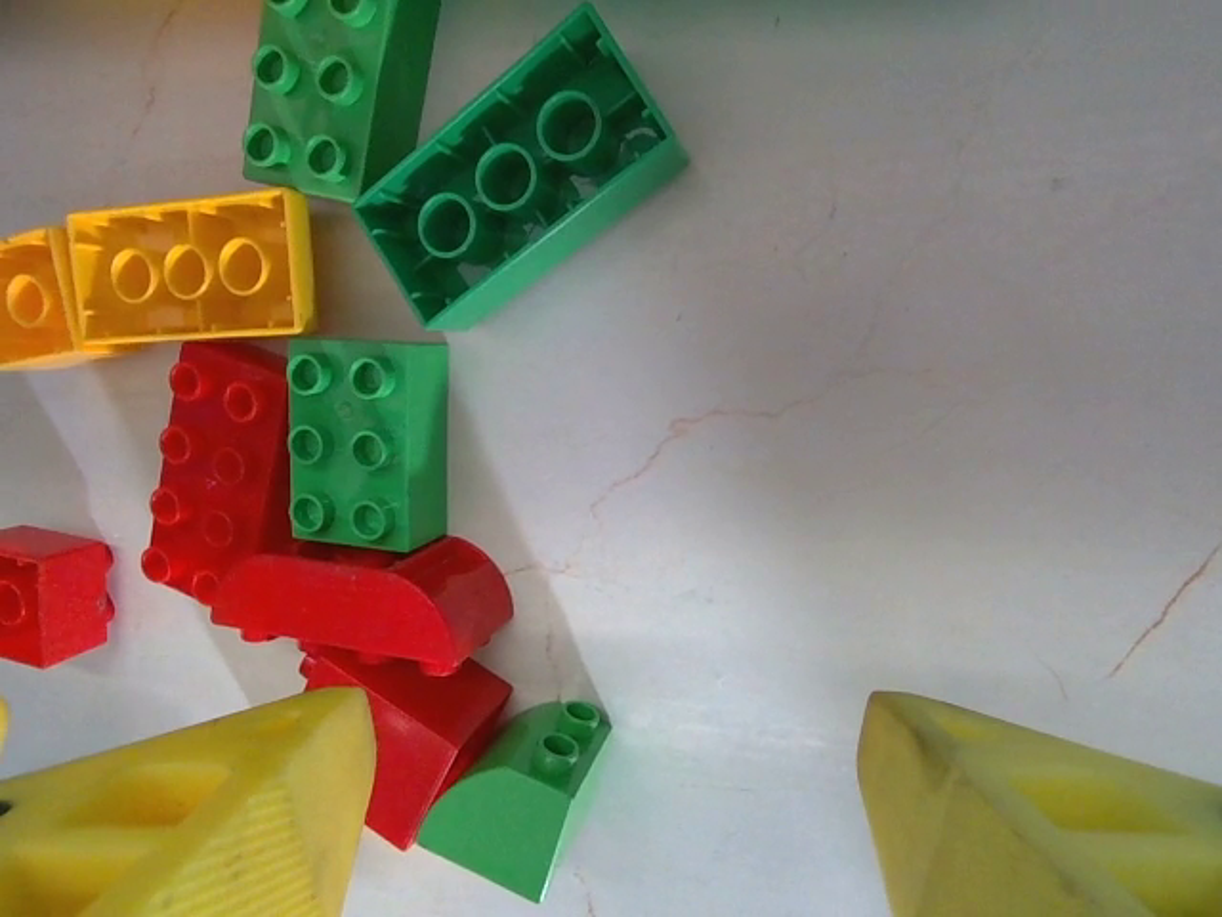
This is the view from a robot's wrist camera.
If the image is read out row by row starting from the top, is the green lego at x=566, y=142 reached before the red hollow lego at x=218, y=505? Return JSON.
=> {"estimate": "yes"}
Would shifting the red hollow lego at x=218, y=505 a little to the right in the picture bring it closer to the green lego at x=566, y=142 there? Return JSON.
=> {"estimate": "yes"}
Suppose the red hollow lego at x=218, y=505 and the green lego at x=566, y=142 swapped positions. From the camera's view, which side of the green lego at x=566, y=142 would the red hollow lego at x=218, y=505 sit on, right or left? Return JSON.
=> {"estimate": "right"}
